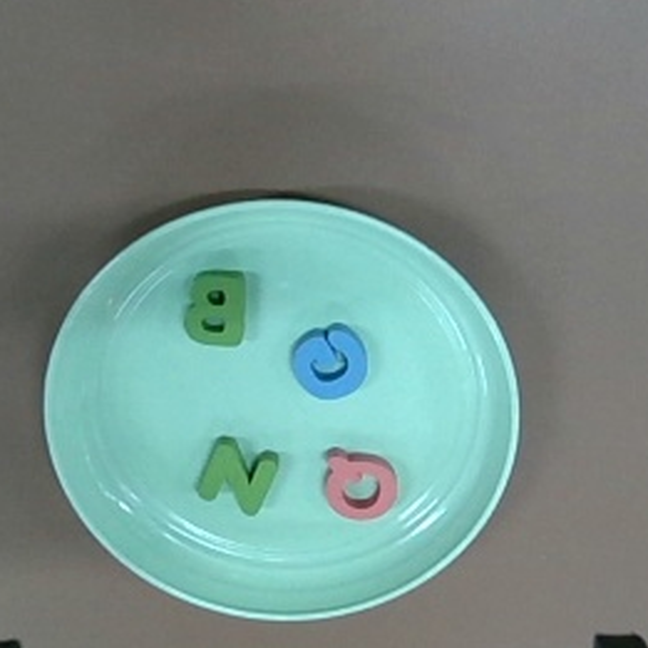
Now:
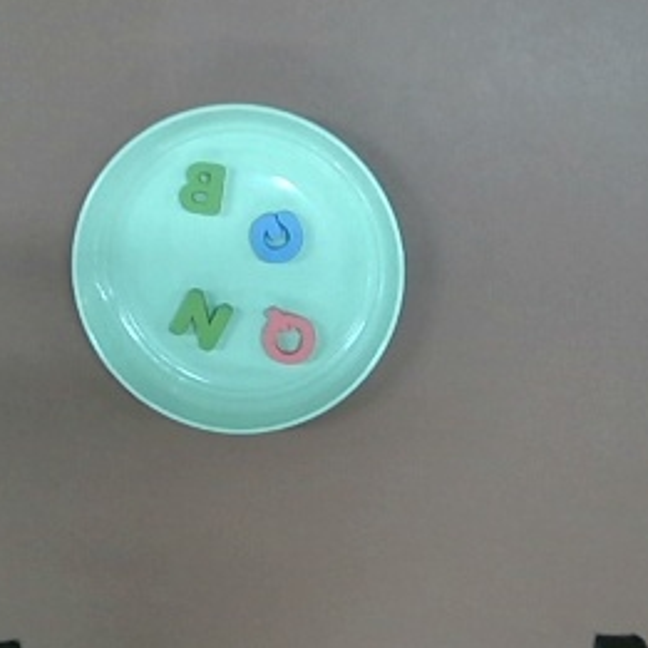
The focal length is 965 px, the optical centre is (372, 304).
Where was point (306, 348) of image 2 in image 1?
[387, 496]
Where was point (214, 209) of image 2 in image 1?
[236, 334]
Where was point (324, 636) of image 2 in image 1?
out of view
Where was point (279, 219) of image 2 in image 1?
[329, 337]
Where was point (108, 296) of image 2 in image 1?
[99, 462]
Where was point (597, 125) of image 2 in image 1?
out of view
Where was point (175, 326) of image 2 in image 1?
[201, 487]
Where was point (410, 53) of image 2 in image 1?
[505, 80]
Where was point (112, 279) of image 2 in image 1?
[106, 437]
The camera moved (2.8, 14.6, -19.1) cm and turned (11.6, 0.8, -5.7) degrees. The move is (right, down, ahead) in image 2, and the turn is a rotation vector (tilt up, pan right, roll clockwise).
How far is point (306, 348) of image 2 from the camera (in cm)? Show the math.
In image 1: (387, 496)
Lens distortion: small
Without the rotation = (387, 496) rotated by (-11.6, -0.8, 5.7) degrees = (343, 710)
Shift in y = 710 - 348 = 362 px
Pixels from centre = 710 - 304 = 406 px
Depth = (focal length * move down - pixels from centre * move ahead) / shift = (965 * 14.6 - 406 * (-19.1)) / 362 = (14089 - (-7754.6)) / 362 = 21843.6 / 362 = 60.3 cm
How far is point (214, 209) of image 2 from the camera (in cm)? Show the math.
In image 1: (236, 334)
Lens distortion: small
Without the rotation = (236, 334) rotated by (-11.6, -0.8, 5.7) degrees = (206, 519)
Shift in y = 519 - 209 = 310 px
Pixels from centre = 519 - 304 = 215 px
Depth = (focal length * move down - pixels from centre * move ahead) / shift = (965 * 14.6 - 215 * (-19.1)) / 310 = (14089 - (-4106.5)) / 310 = 18195.5 / 310 = 58.7 cm
